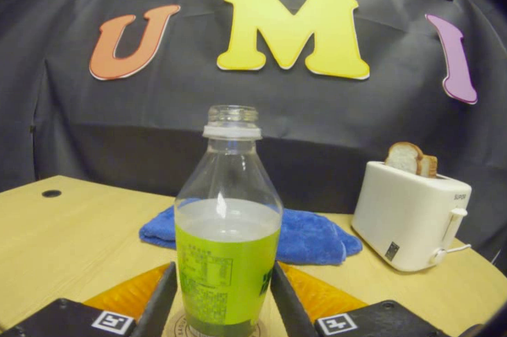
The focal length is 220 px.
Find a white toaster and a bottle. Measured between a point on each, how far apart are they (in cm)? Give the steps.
White toaster: pixel (411, 206), depth: about 23.3 cm
Bottle: pixel (227, 207), depth: about 10.7 cm
Offset across the image: about 26.8 cm
Depth offset = 23.3 - 10.7 = 12.6 cm
Straight-line distance = sqrt(offset across the image^2 + depth offset^2) = sqrt(26.8^2 + 12.6^2) = 29.6 cm
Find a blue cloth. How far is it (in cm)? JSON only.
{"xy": [316, 242], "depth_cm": 30.2}
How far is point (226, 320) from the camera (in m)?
0.110
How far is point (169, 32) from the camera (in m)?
0.511
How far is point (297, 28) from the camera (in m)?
0.417
